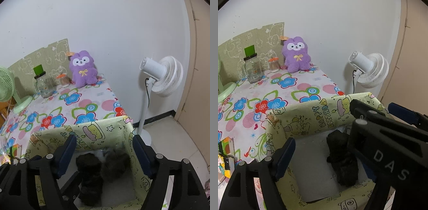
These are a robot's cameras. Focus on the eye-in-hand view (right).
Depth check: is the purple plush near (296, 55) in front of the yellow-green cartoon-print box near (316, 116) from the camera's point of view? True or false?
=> false
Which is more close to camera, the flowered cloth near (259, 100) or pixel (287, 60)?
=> flowered cloth near (259, 100)
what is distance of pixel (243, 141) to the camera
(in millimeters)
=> 184
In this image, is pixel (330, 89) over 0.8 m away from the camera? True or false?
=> false
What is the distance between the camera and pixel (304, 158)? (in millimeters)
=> 168
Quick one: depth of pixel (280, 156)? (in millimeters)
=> 72
